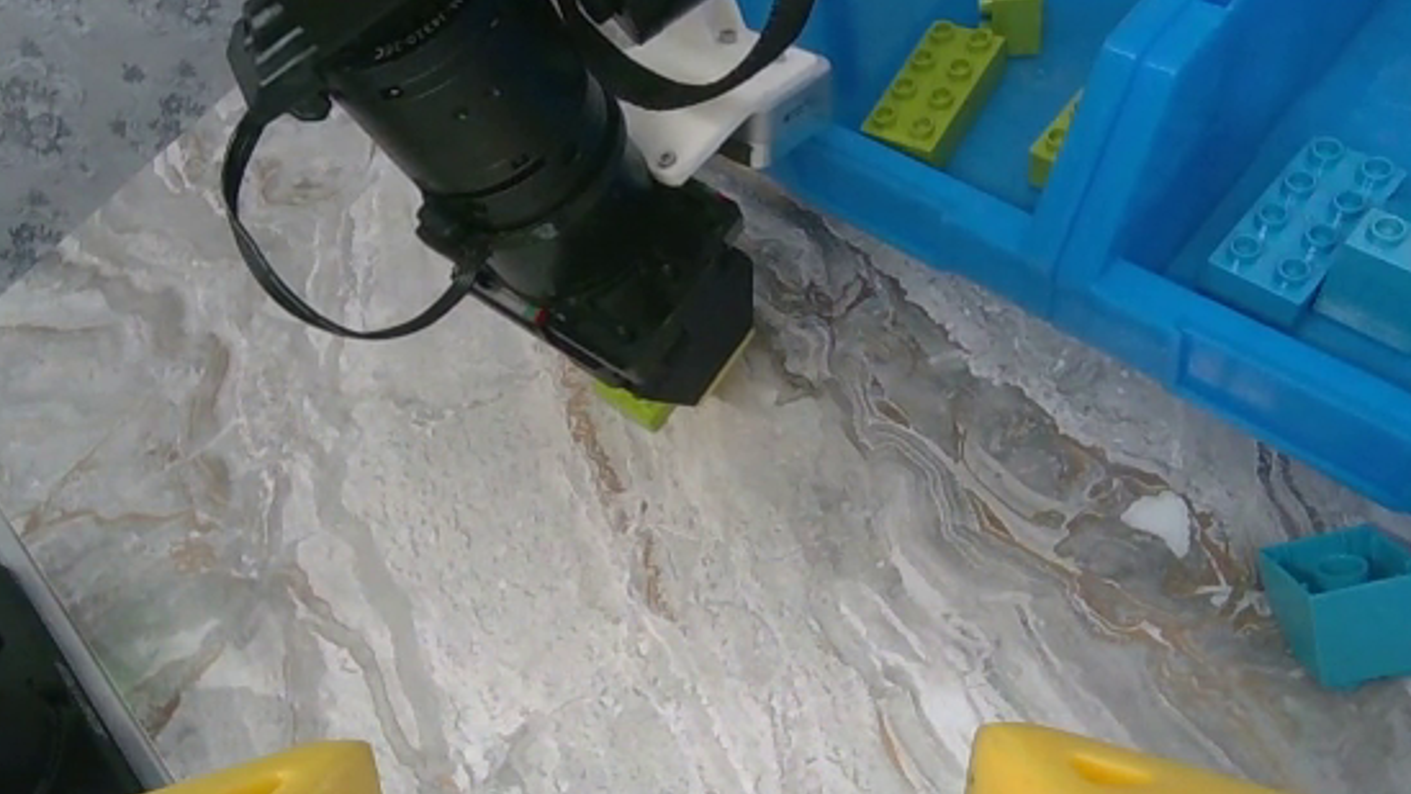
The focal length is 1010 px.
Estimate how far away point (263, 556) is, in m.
0.408
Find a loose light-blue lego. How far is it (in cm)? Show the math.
Pixel: (1353, 607)
Edge pixels: (1339, 530), (1371, 679)
Apparent span = √((1371 − 1339)² + (679 − 530)²) = 152 px
Physical span ≈ 4.3 cm
Distance from the camera = focal length × physical span ÷ apparent span = 1010 × 4.3 ÷ 152 = 28.6 cm
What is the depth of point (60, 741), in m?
0.374
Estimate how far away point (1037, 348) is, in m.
0.358
